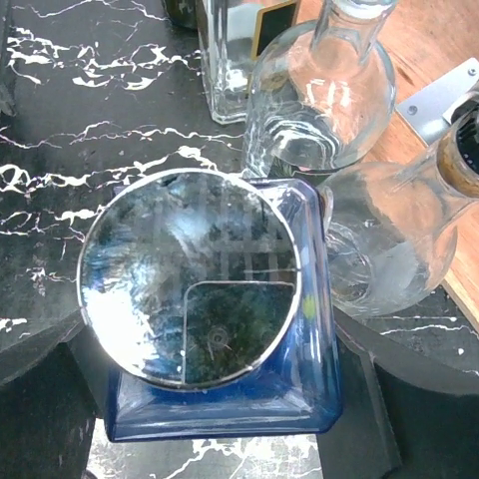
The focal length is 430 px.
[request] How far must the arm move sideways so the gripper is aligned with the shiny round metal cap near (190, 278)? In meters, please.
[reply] 0.004 metres to the left
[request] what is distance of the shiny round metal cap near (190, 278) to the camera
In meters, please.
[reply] roughly 0.094 metres
